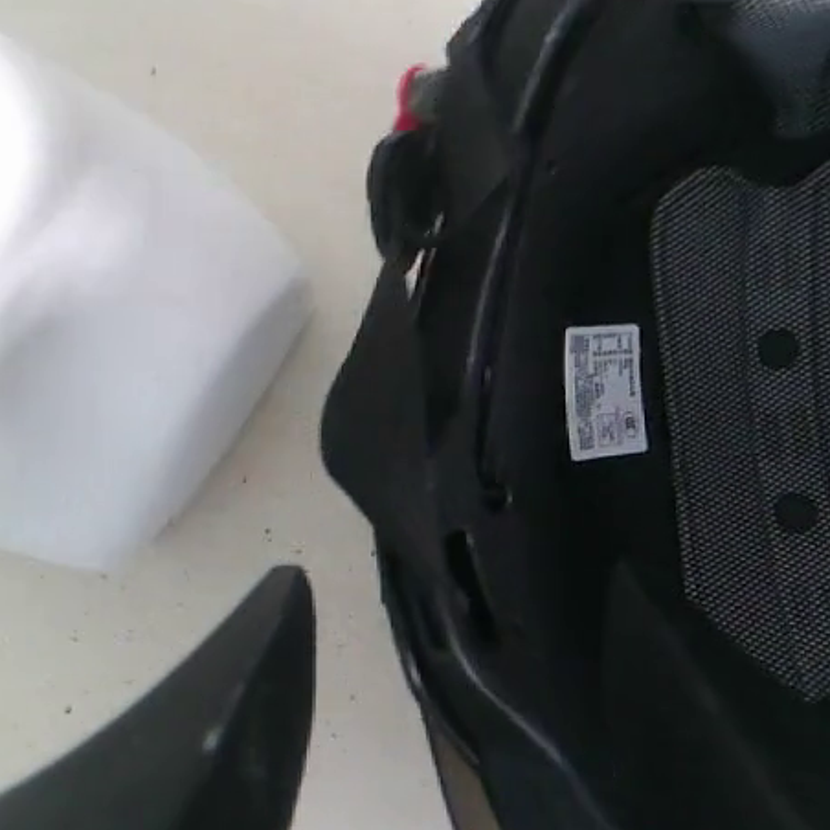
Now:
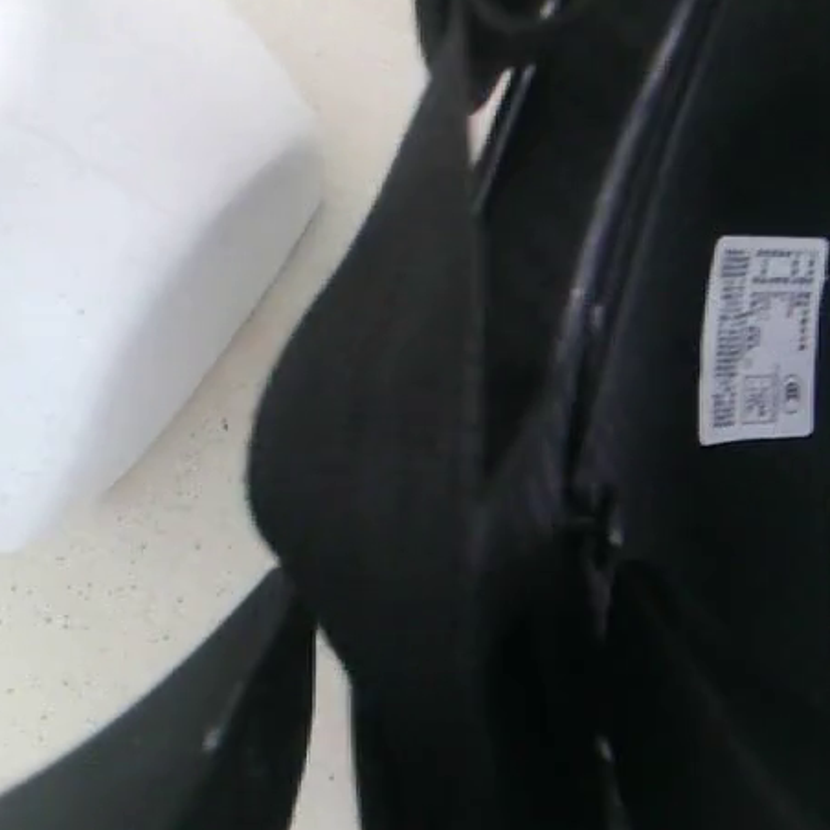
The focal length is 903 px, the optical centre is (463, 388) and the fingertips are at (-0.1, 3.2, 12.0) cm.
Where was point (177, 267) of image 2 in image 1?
[221, 364]
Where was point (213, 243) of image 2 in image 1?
[244, 347]
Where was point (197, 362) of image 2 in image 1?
[223, 438]
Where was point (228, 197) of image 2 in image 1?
[252, 319]
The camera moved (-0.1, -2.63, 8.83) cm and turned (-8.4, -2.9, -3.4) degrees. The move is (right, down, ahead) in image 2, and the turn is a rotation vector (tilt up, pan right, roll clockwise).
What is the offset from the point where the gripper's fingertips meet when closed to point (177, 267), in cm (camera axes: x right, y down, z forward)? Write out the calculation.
Same point in image 1: (221, 364)
Lens distortion: small
Corrected for the turn = (221, 364) rotated by (8.4, 2.9, 3.4) degrees = (272, 218)
Parallax in x = 272 - 177 = 95 px
Pixels from centre = 272 - 463 = -191 px
Depth = (focal length × move right - pixels from centre × move ahead) / parallax = (903 × (-0.1) - (-191) × 8.83) / 95 = (-90.3 - (-1686.53)) / 95 = 1596.23 / 95 = 16.8 cm
Right of the camera = (x - centre x) × depth / focal length = (177 - 463) × 16.8 / 903 = -5.3 cm
Down from the camera = (y - centre y) × depth / focal length = (267 - 388) × 16.8 / 903 = -2.3 cm
From the fingertips = (right, down, depth) - fingertips = (-5.3, -2.3, 16.8) - (-0.1, 3.2, 12.0) = (-5.2, -5.5, 4.8) cm
Between the fingers? no
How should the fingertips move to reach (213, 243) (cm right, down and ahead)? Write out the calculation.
Same point in image 1: (244, 347)
Lens distortion: small
Corrected for the turn = (244, 347) rotated by (8.4, 2.9, 3.4) degrees = (295, 202)
Parallax in x = 295 - 213 = 82 px
Pixels from centre = 295 - 463 = -168 px
Depth = (focal length × move right - pixels from centre × move ahead) / parallax = (903 × (-0.1) - (-168) × 8.83) / 82 = (-90.3 - (-1483.44)) / 82 = 1393.14 / 82 = 17.0 cm
Right of the camera = (x - centre x) × depth / focal length = (213 - 463) × 17.0 / 903 = -4.7 cm
Down from the camera = (y - centre y) × depth / focal length = (243 - 388) × 17.0 / 903 = -2.7 cm
From the fingertips = (right, down, depth) - fingertips = (-4.7, -2.7, 17.0) - (-0.1, 3.2, 12.0) = (-4.6, -5.9, 5.0) cm
Between the fingers? no
